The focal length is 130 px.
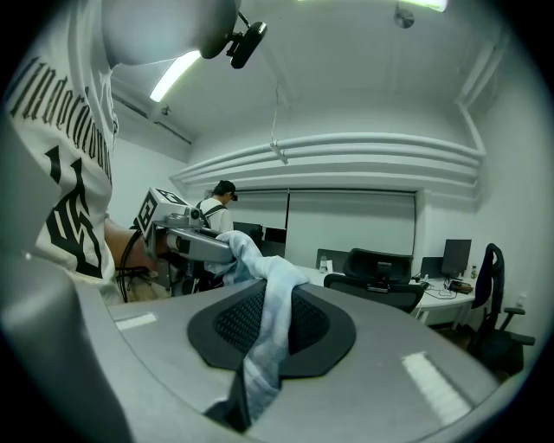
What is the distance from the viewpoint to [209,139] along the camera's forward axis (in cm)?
243.7

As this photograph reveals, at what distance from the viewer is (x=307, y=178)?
1.614m

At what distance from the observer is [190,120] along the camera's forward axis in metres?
2.158

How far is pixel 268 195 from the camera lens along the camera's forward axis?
6.735 ft

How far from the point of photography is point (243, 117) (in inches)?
81.07

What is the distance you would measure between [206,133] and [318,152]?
2.776 m

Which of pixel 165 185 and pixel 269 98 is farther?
pixel 165 185

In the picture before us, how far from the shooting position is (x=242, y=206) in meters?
2.252

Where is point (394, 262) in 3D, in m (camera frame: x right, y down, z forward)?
(0.496, 0.187, 0.432)

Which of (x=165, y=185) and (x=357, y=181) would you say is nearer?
(x=357, y=181)

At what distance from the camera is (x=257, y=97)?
166.3 centimetres

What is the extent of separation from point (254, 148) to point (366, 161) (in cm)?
124.1

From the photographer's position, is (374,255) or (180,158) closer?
(374,255)

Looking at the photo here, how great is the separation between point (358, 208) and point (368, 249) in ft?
1.739

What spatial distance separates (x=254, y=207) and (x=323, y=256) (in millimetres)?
1332

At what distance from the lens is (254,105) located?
1.833 m

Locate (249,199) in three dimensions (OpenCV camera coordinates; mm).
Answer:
(-475, -331, 2199)
